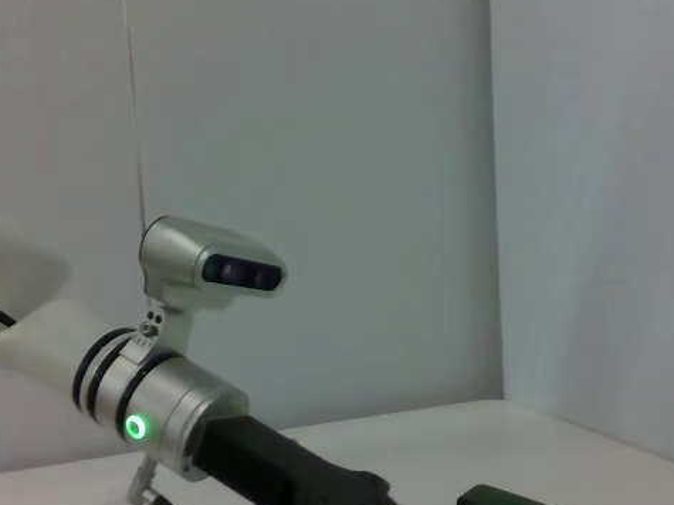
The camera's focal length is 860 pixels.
Question: At what distance from the camera does the spot at [608, 136] appear?
Answer: The depth is 73.4 cm.

Question: How far is the spot at [356, 251] from where the picture was taken?
Answer: 87.6 cm.

Question: Looking at this photo, is the spot at [626, 126] or the spot at [379, 376] farther from where the picture was taken?
Answer: The spot at [379, 376], I'd say.

Question: Need depth of the spot at [373, 307] from the camera.
Answer: About 89.0 cm.

Question: How far off is the spot at [290, 400] from whoever took this picture?
Answer: I'd say 87.0 cm.

Question: Camera-to-spot at [104, 288] range?
Answer: Estimated at 79.1 cm.

